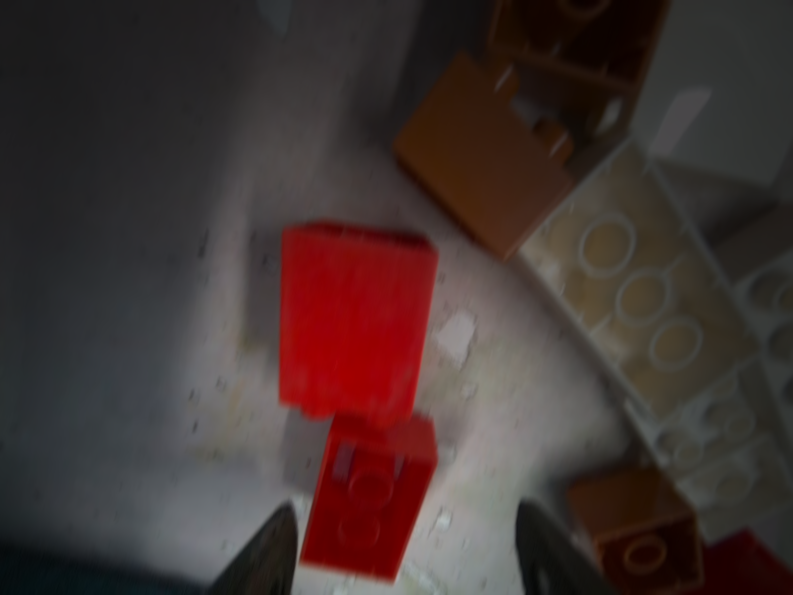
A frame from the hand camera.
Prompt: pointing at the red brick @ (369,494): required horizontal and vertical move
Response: left: 0.4 in, then up: 0.2 in

